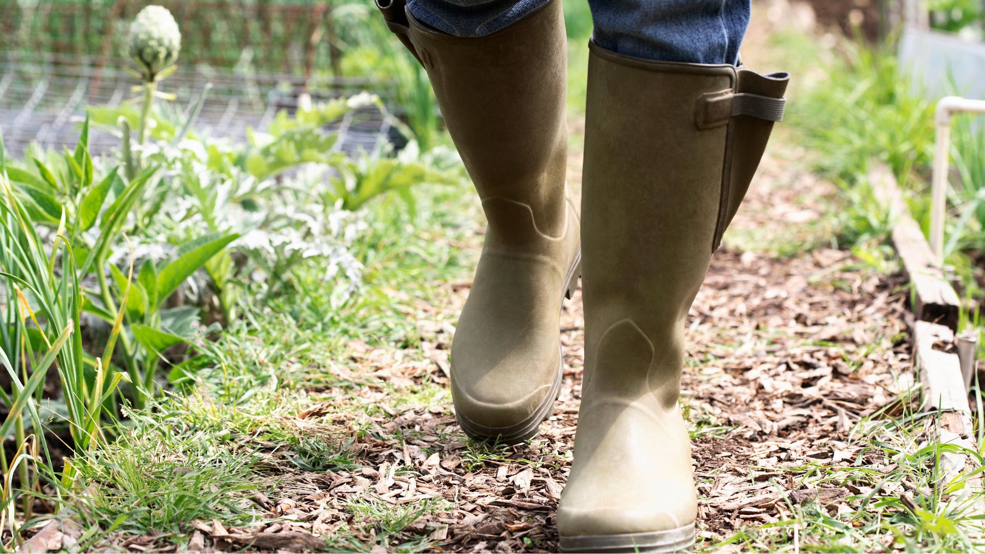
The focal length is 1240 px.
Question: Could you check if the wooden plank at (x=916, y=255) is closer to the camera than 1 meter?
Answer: no

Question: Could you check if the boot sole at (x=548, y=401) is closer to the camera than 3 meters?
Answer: yes

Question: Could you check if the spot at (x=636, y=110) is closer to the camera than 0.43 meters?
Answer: no

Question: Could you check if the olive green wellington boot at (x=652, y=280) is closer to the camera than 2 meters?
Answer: yes

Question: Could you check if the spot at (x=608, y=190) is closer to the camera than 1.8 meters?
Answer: yes

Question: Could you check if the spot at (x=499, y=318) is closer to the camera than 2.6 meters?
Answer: yes

